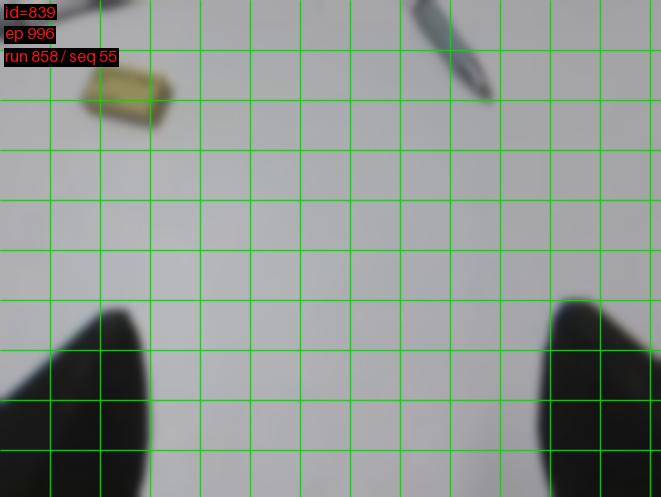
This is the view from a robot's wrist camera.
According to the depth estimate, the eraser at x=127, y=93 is 38.1 cm from the camera.
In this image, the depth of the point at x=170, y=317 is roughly 35.3 cm.
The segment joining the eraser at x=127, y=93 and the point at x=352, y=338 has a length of 14.6 cm.
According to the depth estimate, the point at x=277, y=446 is 33.2 cm from the camera.
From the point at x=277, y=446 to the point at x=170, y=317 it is 6.7 cm.
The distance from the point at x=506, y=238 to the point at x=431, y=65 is 9.0 cm.
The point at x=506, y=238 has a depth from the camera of 35.8 cm.
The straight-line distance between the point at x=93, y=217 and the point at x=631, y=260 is 22.2 cm.
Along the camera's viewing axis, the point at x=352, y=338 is 34.6 cm out.
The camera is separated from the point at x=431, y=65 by 39.2 cm.
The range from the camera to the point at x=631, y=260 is 35.3 cm.
